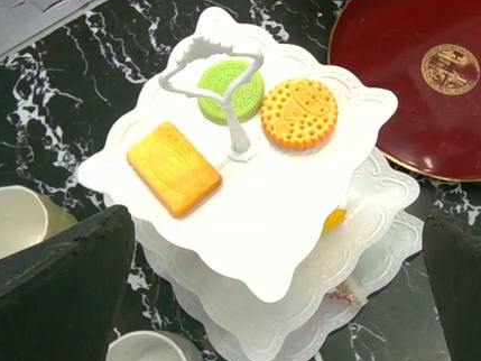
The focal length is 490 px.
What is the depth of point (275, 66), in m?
0.316
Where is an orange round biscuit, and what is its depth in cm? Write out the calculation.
Position in the image: (301, 109)
Endpoints: (261, 113), (336, 113)
Apparent span = 336 - 261 = 75 px
Physical span ≈ 4.6 cm
Distance from the camera = focal length · physical span / apparent span = 490 · 4.6 / 75 = 30.1 cm
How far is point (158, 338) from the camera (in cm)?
43.2
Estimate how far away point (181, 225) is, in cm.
28.5
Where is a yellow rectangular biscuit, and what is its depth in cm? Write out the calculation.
Position in the image: (168, 163)
Endpoints: (150, 187), (195, 150)
Apparent span = √((195 - 150)² + (187 - 150)²) = 58 px
Physical span ≈ 3.5 cm
Distance from the camera = focal length · physical span / apparent span = 490 · 3.5 / 58 = 29.6 cm
